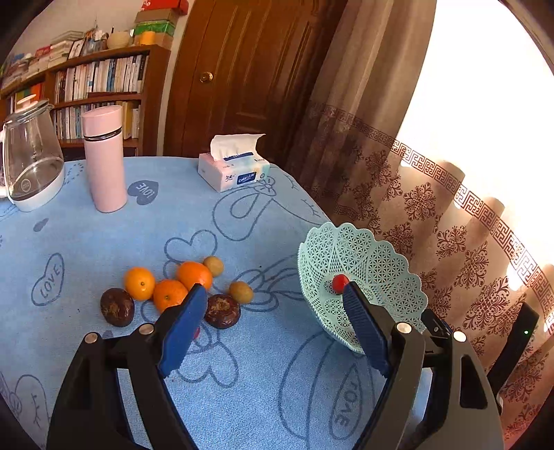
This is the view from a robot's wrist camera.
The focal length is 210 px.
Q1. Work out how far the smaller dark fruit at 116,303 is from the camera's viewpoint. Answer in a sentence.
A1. Its depth is about 15.8 centimeters.

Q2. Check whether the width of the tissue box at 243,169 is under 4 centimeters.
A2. No

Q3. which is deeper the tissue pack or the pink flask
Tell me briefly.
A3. the tissue pack

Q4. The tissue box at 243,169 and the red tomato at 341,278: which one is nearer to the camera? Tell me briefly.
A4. Closer: the red tomato

